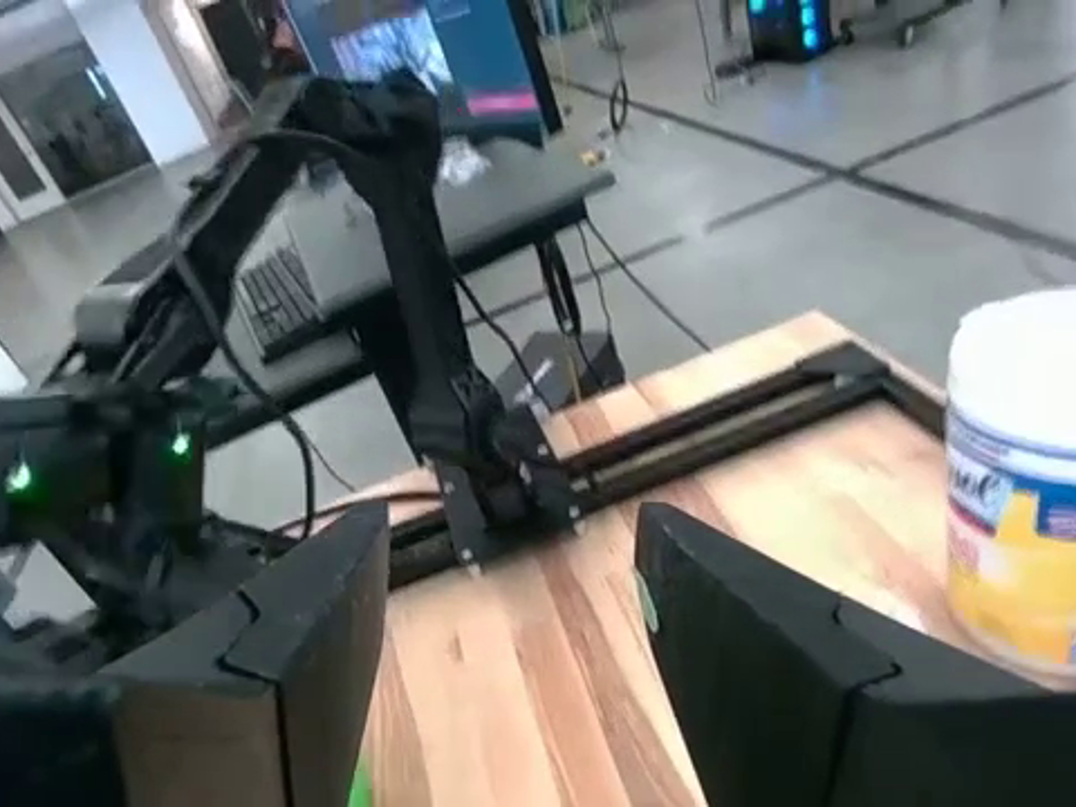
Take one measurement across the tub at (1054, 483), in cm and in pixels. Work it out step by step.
Actual span ≈ 23.1 cm
Edge pixels: (1052, 290), (1052, 673)
Span in pixels = 673 - 290 = 383 px
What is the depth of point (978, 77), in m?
3.430
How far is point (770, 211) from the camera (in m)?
3.048
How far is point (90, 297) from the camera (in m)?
0.391
